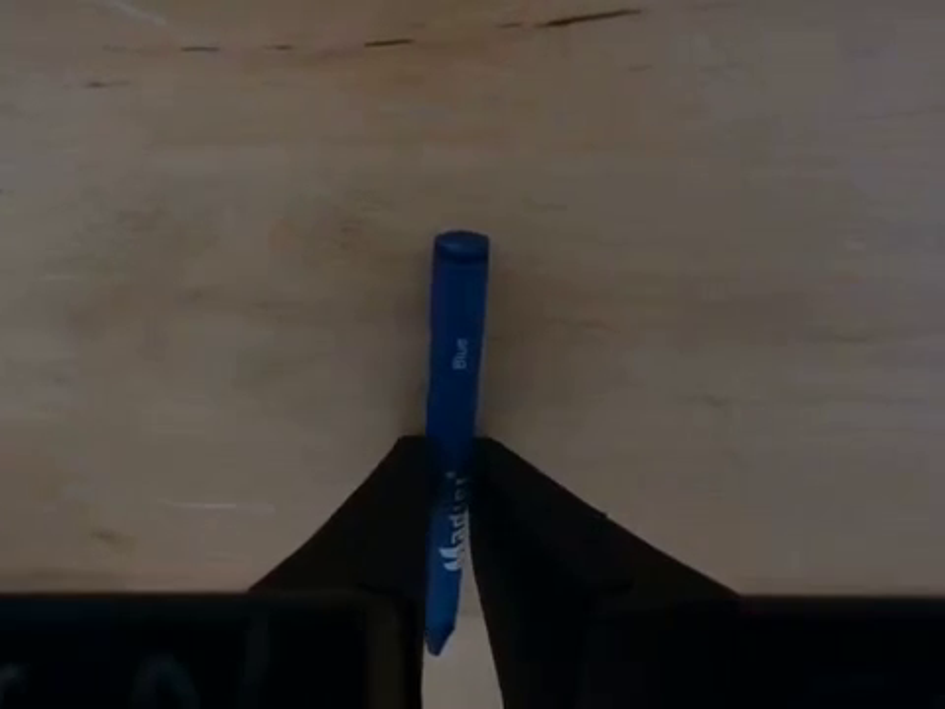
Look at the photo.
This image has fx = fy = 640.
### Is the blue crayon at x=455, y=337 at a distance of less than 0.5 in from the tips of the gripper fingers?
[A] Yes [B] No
B

